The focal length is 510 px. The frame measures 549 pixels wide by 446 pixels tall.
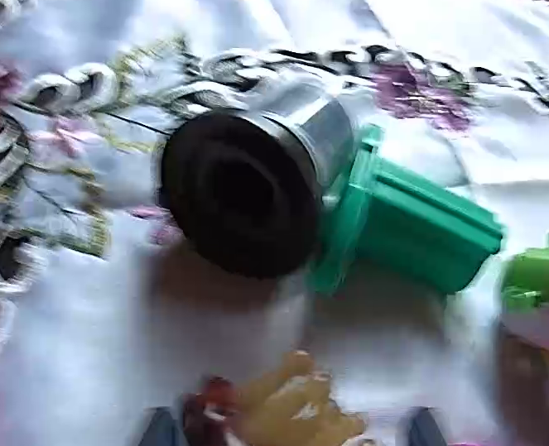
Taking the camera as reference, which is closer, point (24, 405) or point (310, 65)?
point (24, 405)

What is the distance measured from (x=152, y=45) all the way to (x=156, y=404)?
0.182 metres

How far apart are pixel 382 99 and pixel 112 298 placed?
0.167 m

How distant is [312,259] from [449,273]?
0.053 m

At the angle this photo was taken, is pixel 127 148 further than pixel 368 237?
Yes

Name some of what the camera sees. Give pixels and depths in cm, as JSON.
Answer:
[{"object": "white embroidered cloth", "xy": [104, 318], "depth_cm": 15.4}]

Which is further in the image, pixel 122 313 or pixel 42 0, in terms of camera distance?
pixel 42 0

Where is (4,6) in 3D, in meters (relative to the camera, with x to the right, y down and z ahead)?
(-0.161, -0.135, 0.257)

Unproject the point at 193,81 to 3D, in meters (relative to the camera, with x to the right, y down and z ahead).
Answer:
(-0.038, -0.067, 0.233)

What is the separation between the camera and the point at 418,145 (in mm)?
236

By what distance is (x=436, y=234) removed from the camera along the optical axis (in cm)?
16.8

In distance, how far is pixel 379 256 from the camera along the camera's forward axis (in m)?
0.181

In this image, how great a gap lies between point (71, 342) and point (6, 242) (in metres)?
0.048

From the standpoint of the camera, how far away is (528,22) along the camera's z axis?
36.3 centimetres

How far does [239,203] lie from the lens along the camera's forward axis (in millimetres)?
160

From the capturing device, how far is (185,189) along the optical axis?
163 mm

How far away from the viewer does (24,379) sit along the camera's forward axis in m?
0.136

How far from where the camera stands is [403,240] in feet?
0.565
